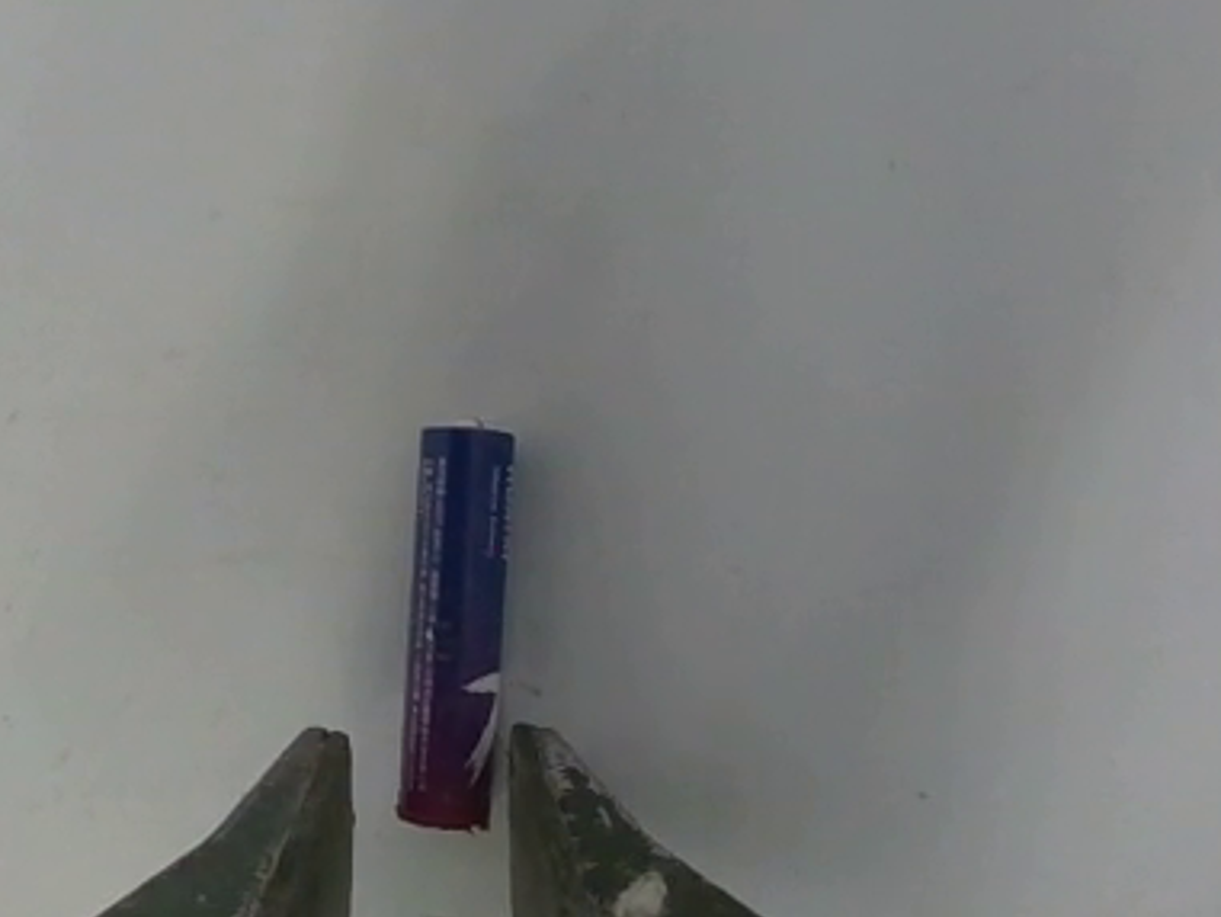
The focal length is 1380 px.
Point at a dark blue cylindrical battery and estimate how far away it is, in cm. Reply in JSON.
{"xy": [456, 626], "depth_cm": 14.7}
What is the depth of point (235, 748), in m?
0.168
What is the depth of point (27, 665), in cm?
18.1
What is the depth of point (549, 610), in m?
0.151
